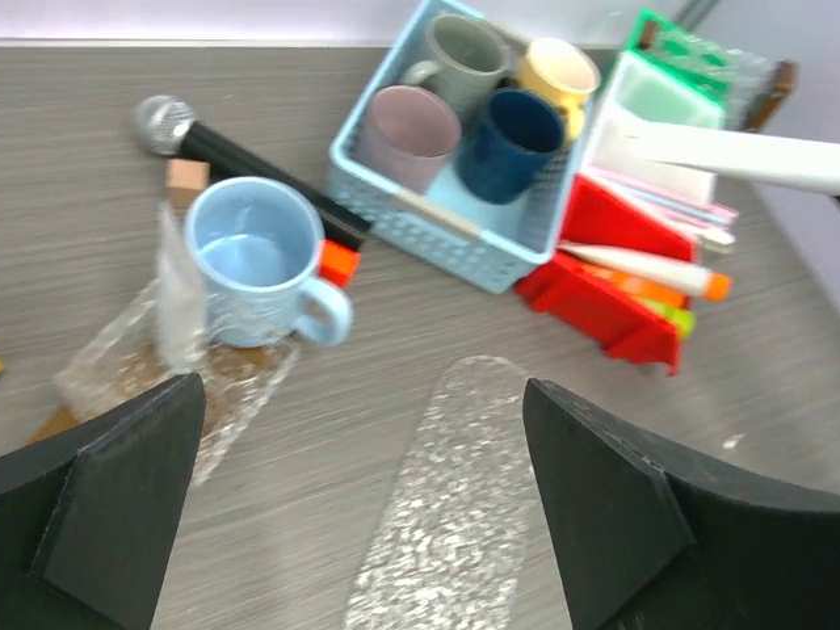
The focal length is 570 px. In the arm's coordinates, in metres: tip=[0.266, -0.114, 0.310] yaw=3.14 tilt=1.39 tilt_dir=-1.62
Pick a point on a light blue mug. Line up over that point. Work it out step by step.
Light blue mug: pixel (253, 222)
Where the gripper would land: (257, 542)
Gap right in the picture ≈ -0.030 m
Gap up in the picture ≈ 0.226 m
Picture right, in the arm's axes = (cos(yaw), sin(yaw)) = (cos(3.14), sin(3.14)) = (-1.000, 0.002)
Picture up, in the arm's axes = (-sin(yaw), cos(yaw)) = (-0.002, -1.000)
Move = gap right * picture right + gap up * picture up = -0.030 * (-1.000, 0.002) + 0.226 * (-0.002, -1.000) = (0.030, -0.226) m
Target = tip + move = (0.266, -0.114) + (0.030, -0.226) = (0.296, -0.340) m
Distance to move = sqrt(0.030^2 + (-0.226)^2) = 0.228 m
Lined up before moving (within 0.02 m)? 0.228 >= 0.02, so no
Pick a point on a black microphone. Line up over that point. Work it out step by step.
Black microphone: pixel (172, 131)
Where the gripper would land: (257, 542)
Gap right in the picture ≈ -0.109 m
Gap up in the picture ≈ 0.324 m
Picture right, in the arm's axes = (cos(yaw), sin(yaw)) = (cos(3.14), sin(3.14)) = (-1.000, 0.002)
Picture up, in the arm's axes = (-sin(yaw), cos(yaw)) = (-0.002, -1.000)
Move = gap right * picture right + gap up * picture up = -0.109 * (-1.000, 0.002) + 0.324 * (-0.002, -1.000) = (0.108, -0.324) m
Target = tip + move = (0.266, -0.114) + (0.108, -0.324) = (0.374, -0.438) m
Distance to move = sqrt(0.108^2 + (-0.324)^2) = 0.342 m
Lined up before moving (within 0.02 m)? 0.342 >= 0.02, so no
